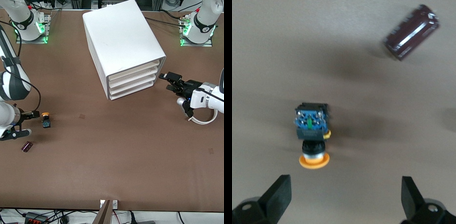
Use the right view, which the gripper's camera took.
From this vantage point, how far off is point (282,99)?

about 24.8 cm

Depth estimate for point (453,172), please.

about 26.3 cm

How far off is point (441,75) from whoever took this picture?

about 21.4 cm

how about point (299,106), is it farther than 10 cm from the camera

yes

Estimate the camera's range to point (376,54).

about 21.4 cm

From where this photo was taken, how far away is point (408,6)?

about 19.2 cm

